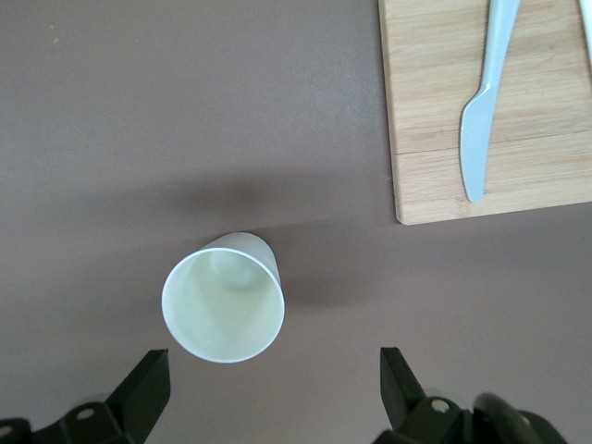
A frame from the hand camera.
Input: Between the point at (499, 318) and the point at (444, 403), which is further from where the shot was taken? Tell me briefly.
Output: I think the point at (499, 318).
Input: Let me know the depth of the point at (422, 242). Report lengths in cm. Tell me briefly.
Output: About 29.5cm from the camera.
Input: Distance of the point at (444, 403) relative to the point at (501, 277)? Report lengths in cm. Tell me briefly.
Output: About 23.8cm apart.
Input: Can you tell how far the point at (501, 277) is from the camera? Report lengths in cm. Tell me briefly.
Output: Maybe 30.2cm.
